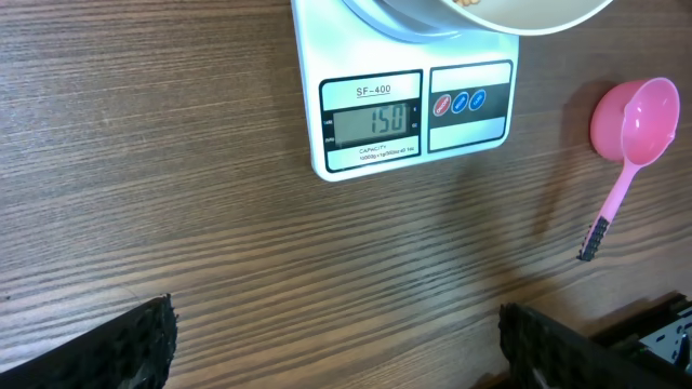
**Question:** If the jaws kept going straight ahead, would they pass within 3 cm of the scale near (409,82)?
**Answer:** no

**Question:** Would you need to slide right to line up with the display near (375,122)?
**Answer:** yes

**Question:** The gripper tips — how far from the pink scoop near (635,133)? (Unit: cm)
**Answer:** about 35.3 cm

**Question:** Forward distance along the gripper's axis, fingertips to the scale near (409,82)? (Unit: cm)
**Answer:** about 15.1 cm

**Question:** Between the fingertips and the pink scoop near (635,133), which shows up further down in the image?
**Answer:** the fingertips

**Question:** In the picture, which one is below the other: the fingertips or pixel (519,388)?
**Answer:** pixel (519,388)

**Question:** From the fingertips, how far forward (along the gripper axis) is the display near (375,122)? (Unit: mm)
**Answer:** about 142 mm

